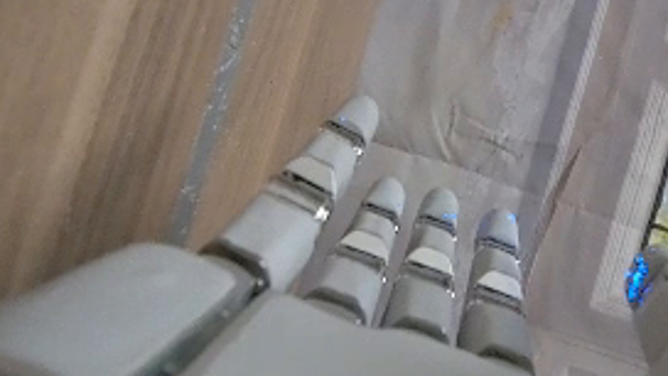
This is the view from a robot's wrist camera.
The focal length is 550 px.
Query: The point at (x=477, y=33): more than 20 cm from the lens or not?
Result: yep
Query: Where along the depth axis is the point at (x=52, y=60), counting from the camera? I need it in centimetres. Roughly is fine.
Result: About 16 cm.
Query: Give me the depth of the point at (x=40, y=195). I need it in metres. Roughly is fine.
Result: Maybe 0.17 m.
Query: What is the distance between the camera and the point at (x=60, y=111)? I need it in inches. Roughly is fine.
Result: I'd say 7 in.
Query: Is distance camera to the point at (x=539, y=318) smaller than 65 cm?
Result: yep
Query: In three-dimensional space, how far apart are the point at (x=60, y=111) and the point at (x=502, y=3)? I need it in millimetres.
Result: I get 423 mm.
